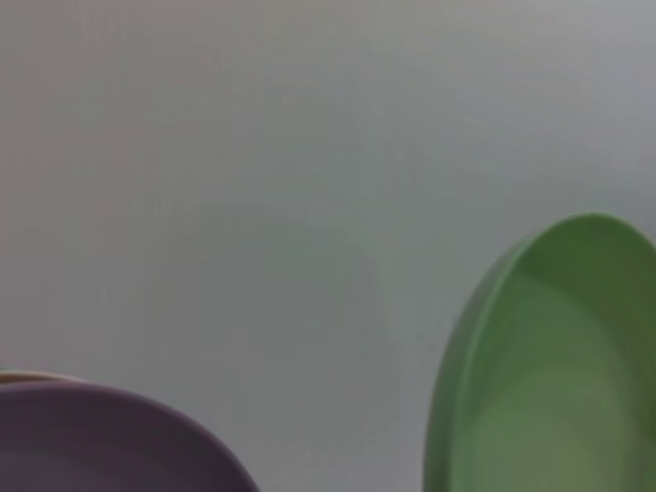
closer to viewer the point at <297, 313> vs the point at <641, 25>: the point at <297, 313>
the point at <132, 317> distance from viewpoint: 40.1cm
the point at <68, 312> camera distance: 38.9cm
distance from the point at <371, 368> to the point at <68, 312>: 20.8cm
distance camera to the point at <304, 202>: 45.0cm
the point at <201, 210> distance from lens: 42.4cm
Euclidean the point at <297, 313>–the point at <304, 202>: 8.0cm
